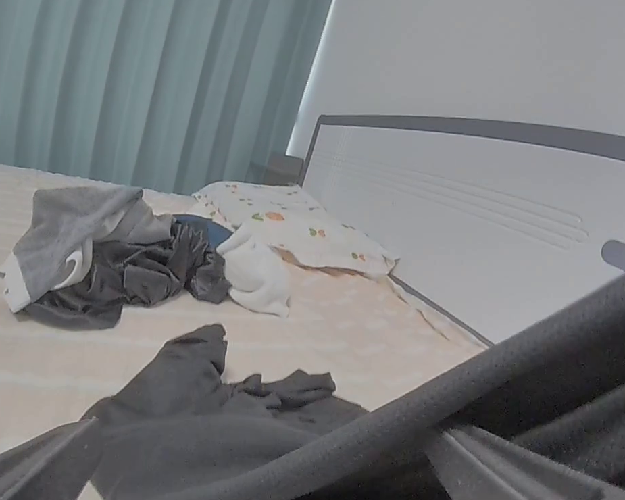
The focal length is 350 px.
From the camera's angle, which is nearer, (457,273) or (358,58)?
(457,273)

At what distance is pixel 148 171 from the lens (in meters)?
1.503

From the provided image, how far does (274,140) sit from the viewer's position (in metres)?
1.755

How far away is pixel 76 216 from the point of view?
16.09 inches

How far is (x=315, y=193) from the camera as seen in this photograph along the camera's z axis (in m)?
1.348

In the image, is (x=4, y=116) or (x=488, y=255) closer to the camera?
(x=488, y=255)

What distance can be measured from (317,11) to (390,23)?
2.062ft

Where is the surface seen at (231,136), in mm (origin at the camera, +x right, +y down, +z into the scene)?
(-392, -563, 1659)

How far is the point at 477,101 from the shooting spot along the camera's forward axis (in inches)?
30.59

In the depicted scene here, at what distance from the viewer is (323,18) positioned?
5.194 ft

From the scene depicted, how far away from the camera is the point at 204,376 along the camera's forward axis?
0.284m

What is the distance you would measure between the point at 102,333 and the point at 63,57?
1.480 metres

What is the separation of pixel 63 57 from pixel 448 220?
1.607m

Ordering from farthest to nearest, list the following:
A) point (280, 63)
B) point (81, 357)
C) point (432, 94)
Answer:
point (280, 63), point (432, 94), point (81, 357)

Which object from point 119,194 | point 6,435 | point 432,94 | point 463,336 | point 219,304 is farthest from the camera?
point 432,94

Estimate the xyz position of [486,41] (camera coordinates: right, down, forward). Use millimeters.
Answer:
(444, -509, 761)

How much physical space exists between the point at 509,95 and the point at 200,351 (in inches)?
31.34

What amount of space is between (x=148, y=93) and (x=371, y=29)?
3.236 ft

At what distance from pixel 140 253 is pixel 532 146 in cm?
72.8

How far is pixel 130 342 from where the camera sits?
1.170ft

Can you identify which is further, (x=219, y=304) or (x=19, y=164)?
(x=19, y=164)

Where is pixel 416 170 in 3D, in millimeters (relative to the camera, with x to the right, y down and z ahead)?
(276, -207, 909)

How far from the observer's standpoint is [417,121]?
929 millimetres
